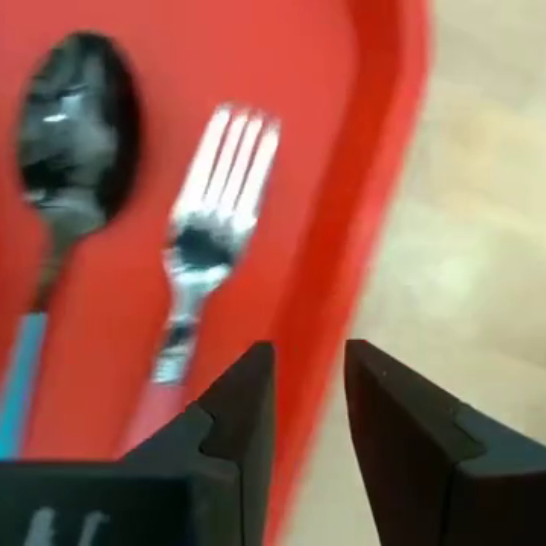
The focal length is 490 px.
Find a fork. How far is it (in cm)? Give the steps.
Pixel: (219, 199)
Edge pixels: (124, 440), (256, 111)
Size in pixels = sqrt((256 - 124)^2 + (440 - 111)^2) = 354 px
True size ≈ 13.6 cm
Depth = focal length * true size / size in pixels = 490 * 13.6 / 354 = 18.8 cm
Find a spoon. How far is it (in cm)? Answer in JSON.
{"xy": [81, 112], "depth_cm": 15.3}
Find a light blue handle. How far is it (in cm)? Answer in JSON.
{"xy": [3, 440], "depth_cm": 18.3}
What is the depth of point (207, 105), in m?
0.180
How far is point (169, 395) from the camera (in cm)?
19.0
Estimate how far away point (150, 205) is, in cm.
18.2
